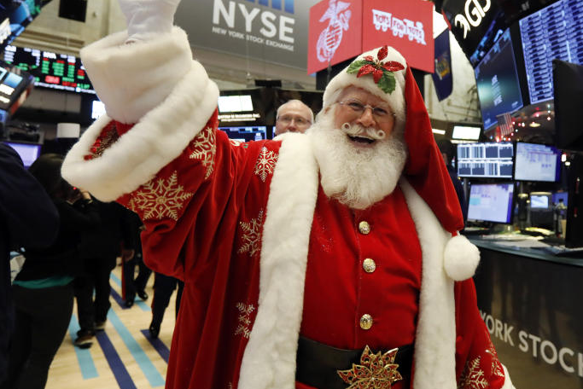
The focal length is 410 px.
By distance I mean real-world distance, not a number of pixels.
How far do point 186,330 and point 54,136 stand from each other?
725cm

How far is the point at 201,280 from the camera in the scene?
3.67 ft

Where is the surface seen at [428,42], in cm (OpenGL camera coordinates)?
(148, 165, -429)

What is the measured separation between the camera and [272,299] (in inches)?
41.1

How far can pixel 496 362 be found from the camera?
1.32m

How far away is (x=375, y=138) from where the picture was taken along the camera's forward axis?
131cm

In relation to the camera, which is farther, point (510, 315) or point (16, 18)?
point (16, 18)

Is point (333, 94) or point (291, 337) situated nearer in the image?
point (291, 337)

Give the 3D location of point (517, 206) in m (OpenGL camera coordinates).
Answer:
(2.46, -0.12, -4.34)

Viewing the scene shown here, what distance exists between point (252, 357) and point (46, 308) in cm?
171

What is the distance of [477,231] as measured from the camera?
389cm

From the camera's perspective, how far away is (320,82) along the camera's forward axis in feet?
15.4

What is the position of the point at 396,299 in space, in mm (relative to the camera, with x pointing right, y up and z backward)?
(288, -283, -1124)

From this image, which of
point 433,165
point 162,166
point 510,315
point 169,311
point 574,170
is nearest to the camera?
point 162,166

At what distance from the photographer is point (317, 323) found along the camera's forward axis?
1.10m

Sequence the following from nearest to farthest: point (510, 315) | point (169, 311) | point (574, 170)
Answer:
point (574, 170), point (510, 315), point (169, 311)

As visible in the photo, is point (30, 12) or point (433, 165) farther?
point (30, 12)

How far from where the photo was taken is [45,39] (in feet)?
23.1

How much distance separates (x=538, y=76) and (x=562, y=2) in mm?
662

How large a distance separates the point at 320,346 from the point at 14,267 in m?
1.88

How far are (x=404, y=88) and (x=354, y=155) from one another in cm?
32

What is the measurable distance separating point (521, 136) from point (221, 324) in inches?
203

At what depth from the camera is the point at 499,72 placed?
4.34m
